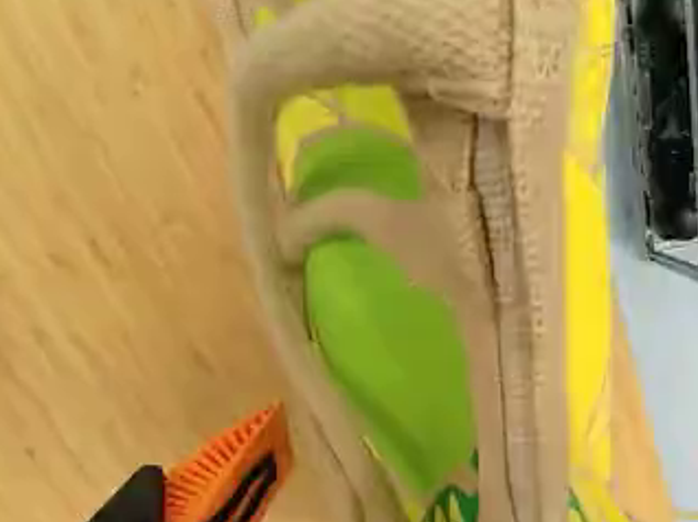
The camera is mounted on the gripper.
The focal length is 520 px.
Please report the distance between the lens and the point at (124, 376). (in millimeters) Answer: 403
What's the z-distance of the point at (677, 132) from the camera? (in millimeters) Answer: 893
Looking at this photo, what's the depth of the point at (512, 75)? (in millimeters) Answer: 79
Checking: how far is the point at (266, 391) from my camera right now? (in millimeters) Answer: 399
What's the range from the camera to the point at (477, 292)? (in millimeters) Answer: 91
